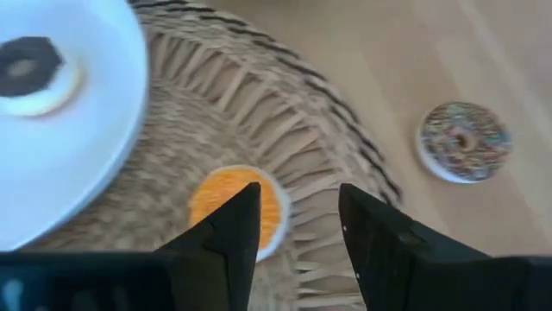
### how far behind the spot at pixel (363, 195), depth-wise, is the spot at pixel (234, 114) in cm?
8.1 centimeters.

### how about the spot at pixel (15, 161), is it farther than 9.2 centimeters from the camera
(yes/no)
Yes.

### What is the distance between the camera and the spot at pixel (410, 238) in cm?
6.6 centimeters.

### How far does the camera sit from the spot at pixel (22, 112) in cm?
16.1 centimeters.

